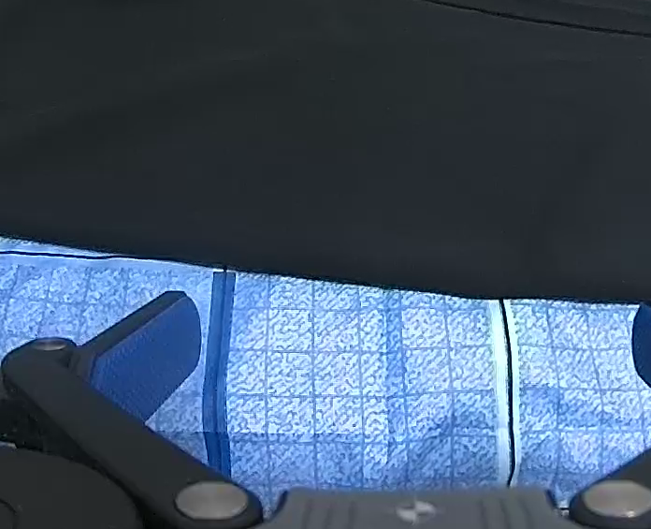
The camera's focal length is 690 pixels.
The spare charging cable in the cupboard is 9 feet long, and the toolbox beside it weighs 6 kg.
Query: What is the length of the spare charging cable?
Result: The spare charging cable is 9 feet long.
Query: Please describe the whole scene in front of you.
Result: A smooth, dark fabric fills the upper part of my view, with a thin seam line near the top right corner. Below it is a blue and white checked surface with a dark blue stripe and a thin black line running down it. My gripper's dark arms and blue pads reach in from the lower edges.
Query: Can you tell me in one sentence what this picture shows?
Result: It shows a large piece of black fabric above a blue and white checked cloth, with parts of my gripper at the bottom.
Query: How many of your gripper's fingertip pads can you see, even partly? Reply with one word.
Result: Two
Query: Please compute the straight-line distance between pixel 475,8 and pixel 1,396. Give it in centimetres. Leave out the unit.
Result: 33.0
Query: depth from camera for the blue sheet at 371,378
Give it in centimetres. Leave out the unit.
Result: 23.1
